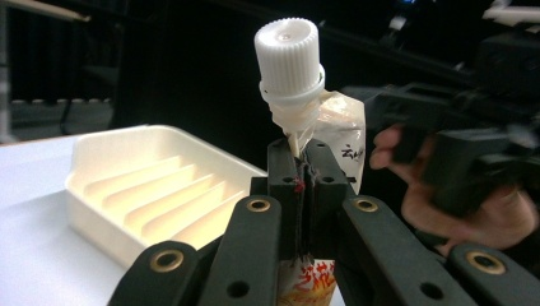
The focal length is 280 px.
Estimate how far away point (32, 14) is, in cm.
165.0
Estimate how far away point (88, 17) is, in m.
1.09
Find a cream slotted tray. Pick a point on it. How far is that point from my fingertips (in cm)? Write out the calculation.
Where the fingertips would meet: pixel (293, 171), depth ~ 11.4 cm
Cream slotted tray: pixel (156, 186), depth ~ 29.8 cm
Forward = object depth - fingertip depth = 29.8 - 11.4 = 18.4 cm
Right of the fingertips ~ -13.3 cm
Down from the fingertips ~ 2.9 cm
Straight-line distance = sqrt(forward**2 + right**2 + down**2) = sqrt(18.4**2 + (-13.3)**2 + 2.9**2) = 22.9 cm
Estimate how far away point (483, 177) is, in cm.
12.8
